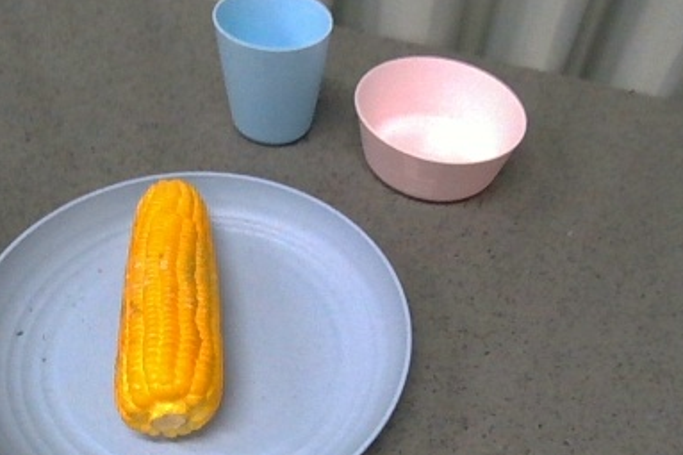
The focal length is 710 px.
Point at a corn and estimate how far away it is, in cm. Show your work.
Position in the image: (170, 355)
Opposite edges: (122, 307), (220, 307)
Apparent span = 220 − 122 = 98 px
Physical span ≈ 4.7 cm
Distance from the camera = focal length × physical span ÷ apparent span = 710 × 4.7 ÷ 98 = 34.1 cm
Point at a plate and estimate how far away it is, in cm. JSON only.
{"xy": [316, 309], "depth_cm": 40.7}
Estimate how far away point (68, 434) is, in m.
0.340
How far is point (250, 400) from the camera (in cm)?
36.5
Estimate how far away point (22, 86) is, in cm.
51.5
